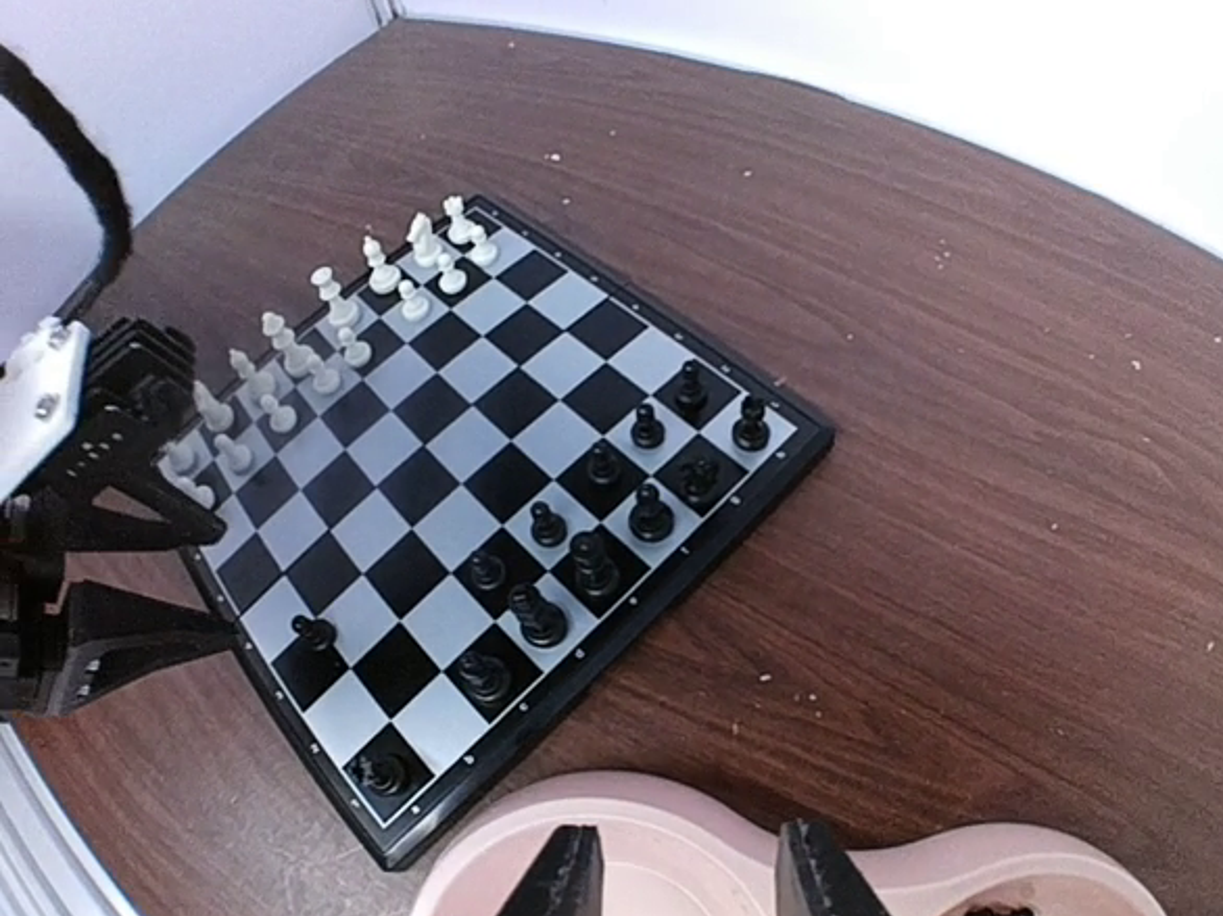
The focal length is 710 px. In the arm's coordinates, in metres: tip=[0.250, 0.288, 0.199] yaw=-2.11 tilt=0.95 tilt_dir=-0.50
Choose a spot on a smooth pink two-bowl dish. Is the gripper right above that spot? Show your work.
Smooth pink two-bowl dish: at (689, 881)
Where the gripper would land: (713, 859)
Gap right in the image ≈ -0.009 m
Gap up in the image ≈ -0.008 m
Image right, in the arm's axes = (cos(yaw), sin(yaw)) = (cos(-2.11), sin(-2.11)) = (-0.513, -0.858)
Image up, in the arm's axes = (-sin(yaw), cos(yaw)) = (0.858, -0.513)
Move = gap right · image right + gap up · image up = -0.009 · (-0.513, -0.858) + (-0.008) · (0.858, -0.513) = (-0.002, 0.012) m
Target = tip + move = (0.250, 0.288) + (-0.002, 0.012) = (0.248, 0.300) m
Length of the move = √((-0.002)² + 0.012²) = 0.012 m
Lined up (within 0.02 m)? 0.012 < 0.02, so yes
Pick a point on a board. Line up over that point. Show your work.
Board: at (481, 405)
Where the gripper would land: (713, 859)
Gap right in the image ≈ -0.110 m
Gap up in the image ≈ 0.207 m
Image right, in the arm's axes = (cos(yaw), sin(yaw)) = (cos(-2.11), sin(-2.11)) = (-0.513, -0.858)
Image up, in the arm's axes = (-sin(yaw), cos(yaw)) = (0.858, -0.513)
Move = gap right · image right + gap up · image up = -0.110 · (-0.513, -0.858) + 0.207 · (0.858, -0.513) = (0.234, -0.012) m
Target = tip + move = (0.250, 0.288) + (0.234, -0.012) = (0.484, 0.276) m
Length of the move = √(0.234² + (-0.012)²) = 0.234 m
Lined up already (within 0.02 m)? 0.234 ≥ 0.02, so no
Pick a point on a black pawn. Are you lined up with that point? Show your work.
Black pawn: at (748, 430)
Where the gripper would land: (713, 859)
Gap right in the image ≈ 0.021 m
Gap up in the image ≈ 0.184 m
Image right, in the arm's axes = (cos(yaw), sin(yaw)) = (cos(-2.11), sin(-2.11)) = (-0.513, -0.858)
Image up, in the arm's axes = (-sin(yaw), cos(yaw)) = (0.858, -0.513)
Move = gap right · image right + gap up · image up = 0.021 · (-0.513, -0.858) + 0.184 · (0.858, -0.513) = (0.147, -0.112) m
Target = tip + move = (0.250, 0.288) + (0.147, -0.112) = (0.397, 0.176) m
Length of the move = √(0.147² + (-0.112)²) = 0.185 m
Lined up (within 0.02 m)? 0.185 ≥ 0.02, so no
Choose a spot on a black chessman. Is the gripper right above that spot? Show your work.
Black chessman: at (545, 624)
Where the gripper would land: (713, 859)
Gap right in the image ≈ -0.066 m
Gap up in the image ≈ 0.092 m
Image right, in the arm's axes = (cos(yaw), sin(yaw)) = (cos(-2.11), sin(-2.11)) = (-0.513, -0.858)
Image up, in the arm's axes = (-sin(yaw), cos(yaw)) = (0.858, -0.513)
Move = gap right · image right + gap up · image up = -0.066 · (-0.513, -0.858) + 0.092 · (0.858, -0.513) = (0.113, 0.009) m
Target = tip + move = (0.250, 0.288) + (0.113, 0.009) = (0.363, 0.297) m
Length of the move = √(0.113² + 0.009²) = 0.113 m
Lined up (within 0.02 m)? 0.113 ≥ 0.02, so no
